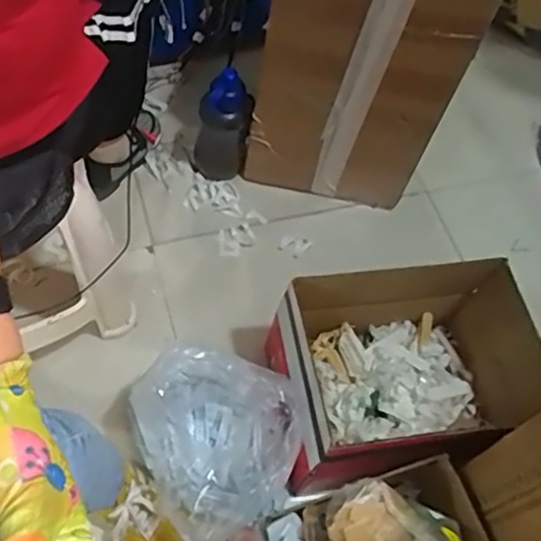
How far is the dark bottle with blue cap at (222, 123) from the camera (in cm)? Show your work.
Endpoints: (233, 67), (214, 181)
Physical size ~ 22.8 cm
Size in the image = sqrt((233 - 214)**2 + (181 - 67)**2) = 116 px
Focal length ~ 650 px
Depth = focal length * physical size / size in the image = 650 * 22.8 / 116 = 127.8 cm
